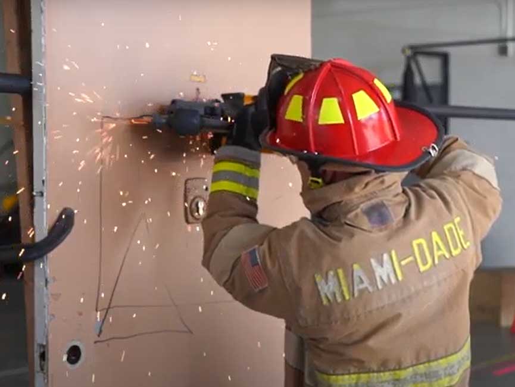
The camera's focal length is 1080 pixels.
The direct distance between the red fire helmet located at x=350, y=121 and the american flag patch located at x=254, y=270 works out to 0.33 metres.
Measured in 3D, the distance from the helmet brim located at x=386, y=154 to the black glove located at x=250, y=124 is 0.29 metres.
